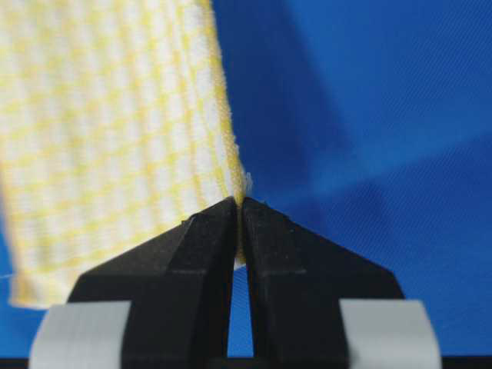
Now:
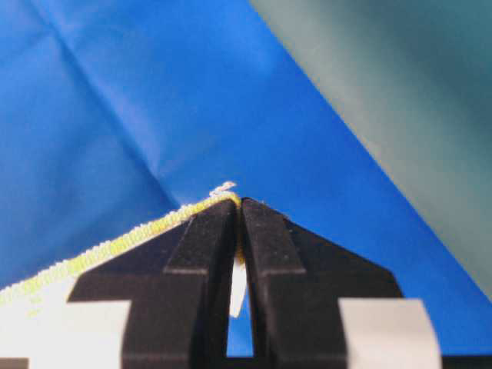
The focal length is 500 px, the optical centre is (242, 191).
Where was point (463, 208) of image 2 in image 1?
out of view
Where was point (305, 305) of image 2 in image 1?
on the gripper
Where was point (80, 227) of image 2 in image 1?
out of view
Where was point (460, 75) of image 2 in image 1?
out of view
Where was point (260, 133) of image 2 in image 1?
out of view
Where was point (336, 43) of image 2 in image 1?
out of view
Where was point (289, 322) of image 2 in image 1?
on the gripper
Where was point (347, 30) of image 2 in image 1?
out of view
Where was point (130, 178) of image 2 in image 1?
out of view
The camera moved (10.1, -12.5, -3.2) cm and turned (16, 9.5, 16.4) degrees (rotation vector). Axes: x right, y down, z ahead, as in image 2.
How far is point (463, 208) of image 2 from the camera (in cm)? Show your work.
Same point in image 1: out of view, so can't triangulate
Estimated depth: about 30.5 cm
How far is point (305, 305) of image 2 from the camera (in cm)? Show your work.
Same point in image 1: it moves with the camera, so can't triangulate
Estimated depth: about 7.8 cm
